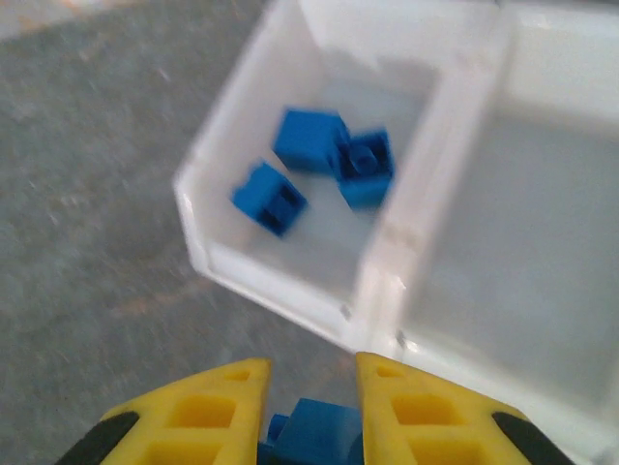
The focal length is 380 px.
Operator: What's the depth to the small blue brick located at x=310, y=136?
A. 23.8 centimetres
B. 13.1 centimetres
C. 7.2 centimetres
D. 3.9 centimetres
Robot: A
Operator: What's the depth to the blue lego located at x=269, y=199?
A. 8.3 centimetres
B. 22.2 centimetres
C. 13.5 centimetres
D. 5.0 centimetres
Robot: B
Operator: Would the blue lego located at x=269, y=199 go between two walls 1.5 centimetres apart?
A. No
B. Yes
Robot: A
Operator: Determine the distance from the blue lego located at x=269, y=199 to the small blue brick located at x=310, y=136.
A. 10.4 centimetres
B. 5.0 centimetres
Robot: B
